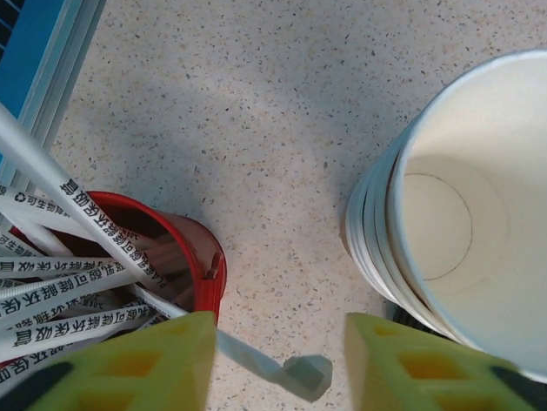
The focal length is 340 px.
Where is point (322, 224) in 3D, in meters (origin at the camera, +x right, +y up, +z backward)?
(0.038, -0.015, -0.268)

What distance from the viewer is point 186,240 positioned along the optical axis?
15.8 cm

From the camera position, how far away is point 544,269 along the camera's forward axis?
133mm

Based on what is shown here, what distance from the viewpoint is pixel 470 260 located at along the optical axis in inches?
7.38

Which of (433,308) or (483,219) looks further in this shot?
(483,219)

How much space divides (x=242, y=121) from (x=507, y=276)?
209 mm

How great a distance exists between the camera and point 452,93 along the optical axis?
9.2cm

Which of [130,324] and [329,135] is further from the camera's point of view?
[329,135]

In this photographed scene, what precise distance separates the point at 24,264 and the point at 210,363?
0.363ft

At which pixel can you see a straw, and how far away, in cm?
(101, 218), 15.9 cm

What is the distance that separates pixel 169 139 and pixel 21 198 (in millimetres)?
150

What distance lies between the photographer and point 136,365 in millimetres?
72

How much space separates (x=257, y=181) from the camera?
0.27 m

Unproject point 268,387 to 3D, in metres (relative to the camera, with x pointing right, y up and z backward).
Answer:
(-0.004, -0.137, -0.254)

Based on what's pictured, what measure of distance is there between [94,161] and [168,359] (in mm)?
254

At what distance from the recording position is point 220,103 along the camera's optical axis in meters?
0.28

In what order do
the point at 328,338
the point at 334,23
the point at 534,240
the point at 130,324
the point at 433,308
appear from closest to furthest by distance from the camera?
the point at 433,308, the point at 534,240, the point at 130,324, the point at 328,338, the point at 334,23

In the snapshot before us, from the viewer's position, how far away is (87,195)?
153 millimetres
